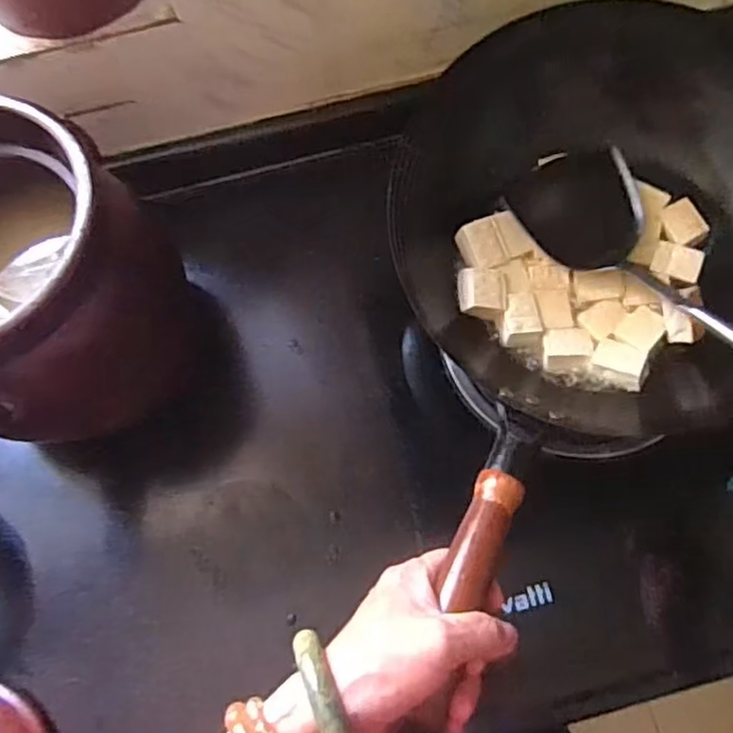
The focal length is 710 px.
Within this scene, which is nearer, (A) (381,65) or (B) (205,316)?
(A) (381,65)

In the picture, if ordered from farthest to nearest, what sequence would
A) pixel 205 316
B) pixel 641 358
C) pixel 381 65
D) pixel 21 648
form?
pixel 205 316 > pixel 381 65 > pixel 21 648 > pixel 641 358

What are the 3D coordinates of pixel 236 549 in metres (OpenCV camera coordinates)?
(-0.103, 0.147, 0.585)

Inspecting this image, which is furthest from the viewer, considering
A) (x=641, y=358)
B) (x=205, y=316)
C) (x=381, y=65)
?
(x=205, y=316)

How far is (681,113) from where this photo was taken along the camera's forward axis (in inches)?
20.59

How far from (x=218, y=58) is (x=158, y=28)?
58 mm

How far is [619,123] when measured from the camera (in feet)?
1.798

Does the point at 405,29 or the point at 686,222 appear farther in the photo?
the point at 405,29

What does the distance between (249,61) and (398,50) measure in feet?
0.439

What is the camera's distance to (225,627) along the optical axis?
22.39 inches

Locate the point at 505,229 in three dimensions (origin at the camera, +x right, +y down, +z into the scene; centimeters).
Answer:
(11.3, -11.2, 56.1)

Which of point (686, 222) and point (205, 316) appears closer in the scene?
point (686, 222)

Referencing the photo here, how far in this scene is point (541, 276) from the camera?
0.555m

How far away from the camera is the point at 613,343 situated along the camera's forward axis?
529 mm

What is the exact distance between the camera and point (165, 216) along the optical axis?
2.240ft

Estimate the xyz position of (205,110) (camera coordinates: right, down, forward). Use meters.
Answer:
(-0.145, -0.235, 0.644)

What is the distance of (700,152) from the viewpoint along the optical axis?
1.710 ft

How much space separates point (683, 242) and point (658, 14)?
0.171 meters

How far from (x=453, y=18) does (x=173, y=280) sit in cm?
36.2

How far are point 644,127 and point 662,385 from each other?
21.0 centimetres

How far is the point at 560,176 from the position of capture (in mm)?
573

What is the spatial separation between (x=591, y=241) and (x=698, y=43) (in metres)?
0.162

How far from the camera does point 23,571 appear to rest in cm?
59.6
